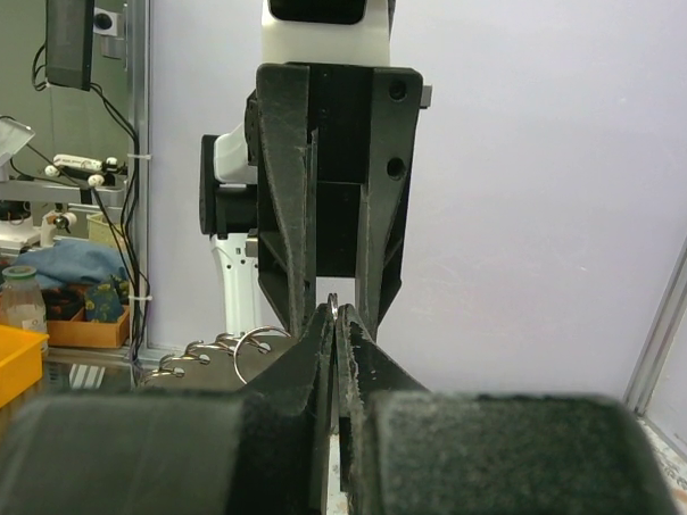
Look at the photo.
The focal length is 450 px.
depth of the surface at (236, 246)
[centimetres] Estimated at 55.0 centimetres.
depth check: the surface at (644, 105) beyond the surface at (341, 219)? yes
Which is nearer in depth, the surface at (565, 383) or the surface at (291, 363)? The surface at (291, 363) is the nearer one.
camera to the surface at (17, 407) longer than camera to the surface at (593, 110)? no
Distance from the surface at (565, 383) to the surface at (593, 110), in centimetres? About 54.2 centimetres apart.
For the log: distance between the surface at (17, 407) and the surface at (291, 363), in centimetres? Best guess: 77.0 centimetres.
